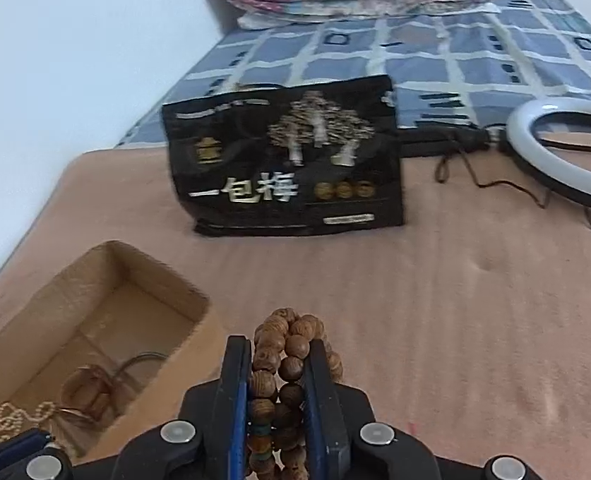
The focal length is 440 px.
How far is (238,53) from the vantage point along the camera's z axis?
0.970m

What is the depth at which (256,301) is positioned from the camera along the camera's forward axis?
40.0 centimetres

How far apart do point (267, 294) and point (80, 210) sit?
0.337 meters

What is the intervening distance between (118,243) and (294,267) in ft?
0.565

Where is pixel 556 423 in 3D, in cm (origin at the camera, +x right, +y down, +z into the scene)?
(19.3, 13.4, 25.6)

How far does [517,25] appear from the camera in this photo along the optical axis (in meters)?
0.852

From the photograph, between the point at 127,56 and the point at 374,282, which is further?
the point at 127,56

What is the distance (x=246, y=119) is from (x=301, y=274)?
0.519 ft

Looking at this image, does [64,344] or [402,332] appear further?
[64,344]

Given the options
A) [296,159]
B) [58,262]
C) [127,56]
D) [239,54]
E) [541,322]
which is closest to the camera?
[541,322]

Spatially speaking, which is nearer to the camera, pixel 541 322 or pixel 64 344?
pixel 541 322

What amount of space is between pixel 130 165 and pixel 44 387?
369 millimetres

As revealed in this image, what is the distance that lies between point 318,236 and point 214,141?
0.470 ft

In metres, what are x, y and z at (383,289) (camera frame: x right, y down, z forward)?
(0.079, 0.044, 0.381)

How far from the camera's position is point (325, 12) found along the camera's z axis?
0.997 metres

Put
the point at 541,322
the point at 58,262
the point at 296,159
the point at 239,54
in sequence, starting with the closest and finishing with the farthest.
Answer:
the point at 541,322 < the point at 296,159 < the point at 58,262 < the point at 239,54

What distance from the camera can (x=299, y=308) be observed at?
38.6 centimetres

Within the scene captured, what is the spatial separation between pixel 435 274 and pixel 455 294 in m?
0.029

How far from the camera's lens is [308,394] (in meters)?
0.093

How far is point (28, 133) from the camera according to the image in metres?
0.557

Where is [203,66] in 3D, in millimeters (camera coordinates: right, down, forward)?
(-213, -409, 952)

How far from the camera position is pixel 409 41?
32.69 inches

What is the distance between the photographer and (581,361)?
11.17 inches
